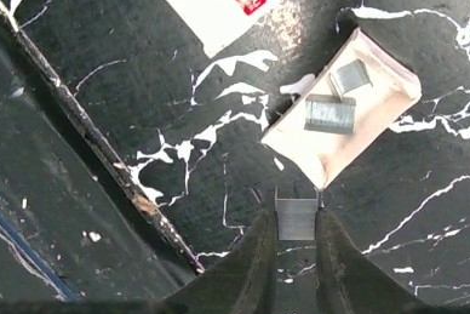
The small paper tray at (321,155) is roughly 3 centimetres across.
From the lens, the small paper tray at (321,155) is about 18 centimetres away.
